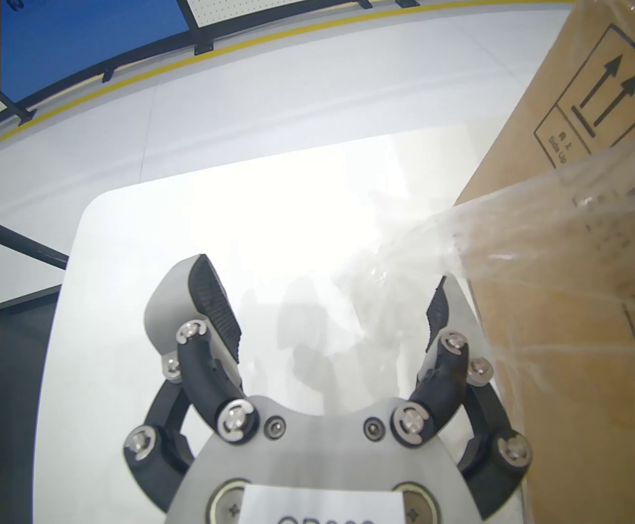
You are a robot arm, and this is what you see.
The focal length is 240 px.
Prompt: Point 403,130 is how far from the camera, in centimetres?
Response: about 105.8 cm

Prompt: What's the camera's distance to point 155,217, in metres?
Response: about 0.242 m

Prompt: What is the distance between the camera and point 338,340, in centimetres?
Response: about 18.0 cm

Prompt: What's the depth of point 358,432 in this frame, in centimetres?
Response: about 6.1 cm

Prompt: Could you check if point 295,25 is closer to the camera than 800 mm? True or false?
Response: false

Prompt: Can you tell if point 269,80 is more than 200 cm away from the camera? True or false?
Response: false

